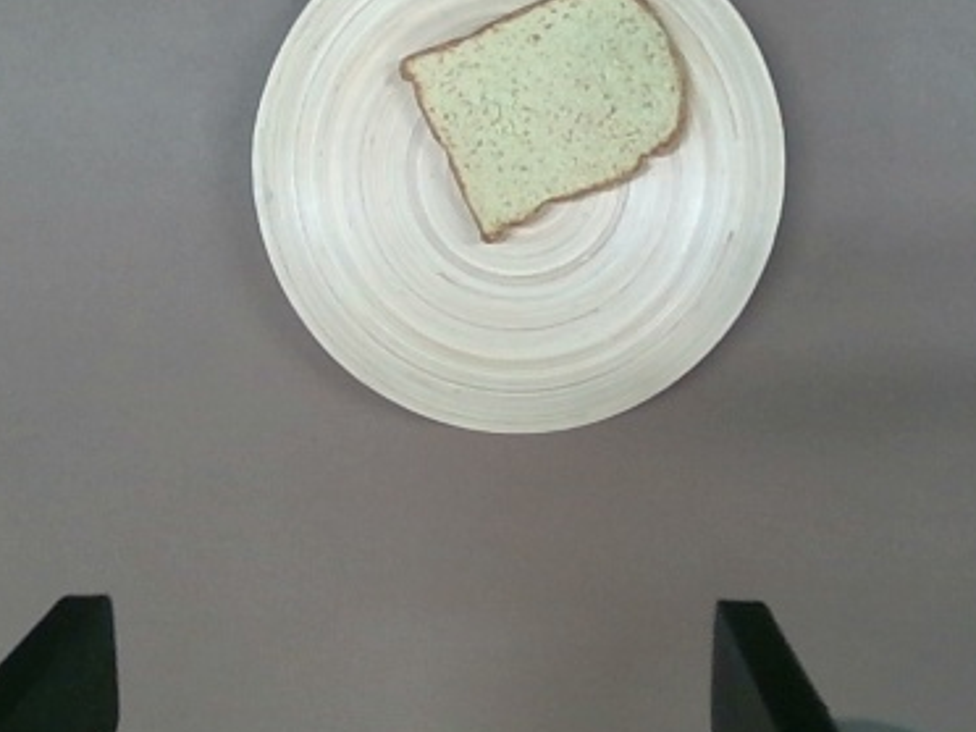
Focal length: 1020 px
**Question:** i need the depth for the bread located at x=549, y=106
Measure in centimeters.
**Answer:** 58.0 cm

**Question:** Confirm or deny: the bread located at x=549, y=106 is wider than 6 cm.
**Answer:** yep

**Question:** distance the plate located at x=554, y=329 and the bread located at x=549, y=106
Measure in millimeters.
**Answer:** 132 mm

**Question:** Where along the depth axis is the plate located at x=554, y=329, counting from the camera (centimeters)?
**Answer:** 61.1 cm

